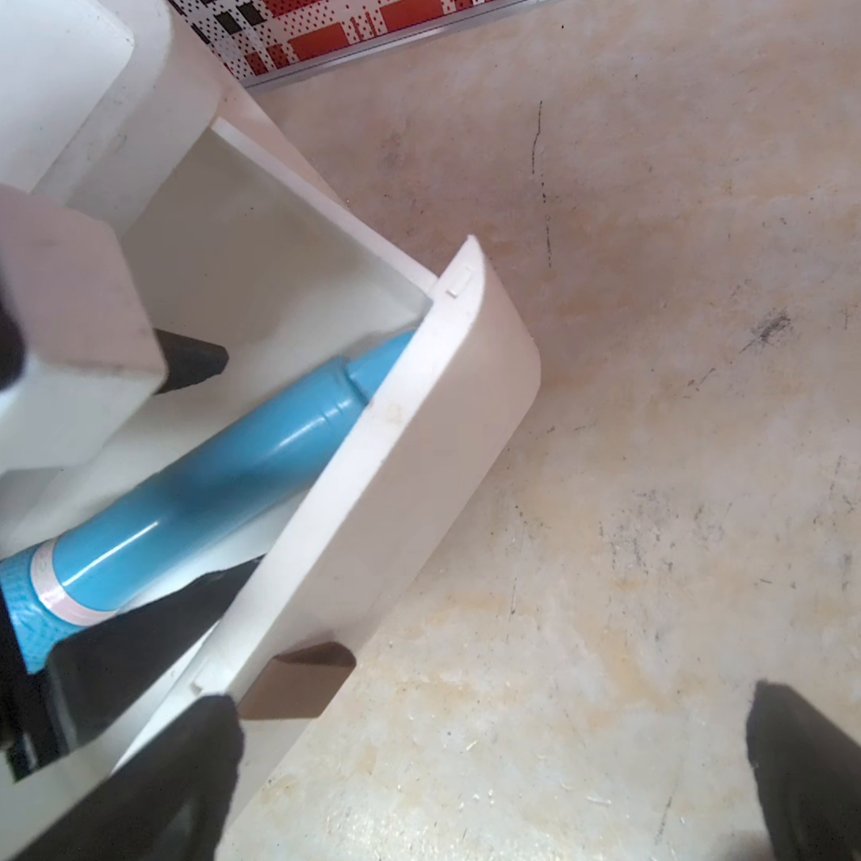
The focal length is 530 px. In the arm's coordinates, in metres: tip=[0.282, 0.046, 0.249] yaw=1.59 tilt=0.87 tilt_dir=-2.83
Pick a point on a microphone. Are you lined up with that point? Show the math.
Microphone: pixel (217, 487)
Going straight down, the gripper lands at: (626, 678)
Gap right in the picture ≈ -0.132 m
Gap up in the picture ≈ 0.068 m
Picture right, in the arm's axes = (cos(yaw), sin(yaw)) = (cos(1.59), sin(1.59)) = (-0.019, 1.000)
Picture up, in the arm's axes = (-sin(yaw), cos(yaw)) = (-1.000, -0.019)
Move = gap right × picture right + gap up × picture up = -0.132 × (-0.019, 1.000) + 0.068 × (-1.000, -0.019) = (-0.065, -0.133) m
New position = tip + move = (0.282, 0.046) + (-0.065, -0.133) = (0.217, -0.087) m
Length of the move = √((-0.065)² + (-0.133)²) = 0.148 m
Lined up (within 0.02 m)? 0.148 ≥ 0.02, so no
